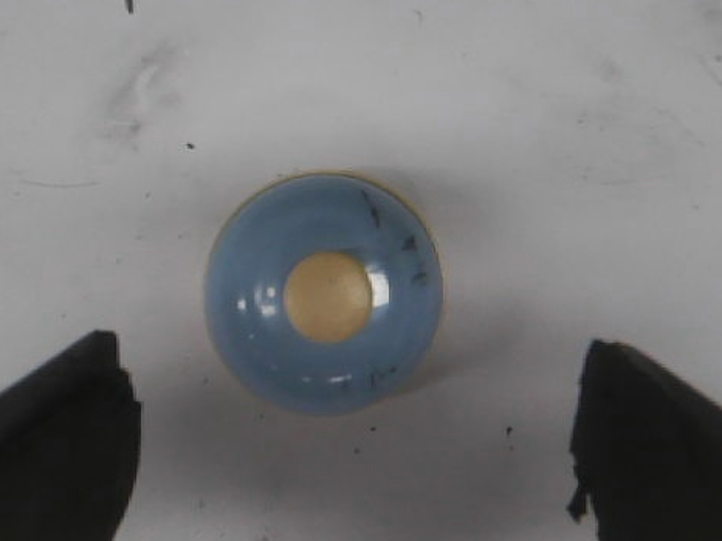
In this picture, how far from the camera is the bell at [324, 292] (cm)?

Looks like 16.6 centimeters.

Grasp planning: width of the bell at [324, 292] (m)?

Somewhere near 0.057 meters.

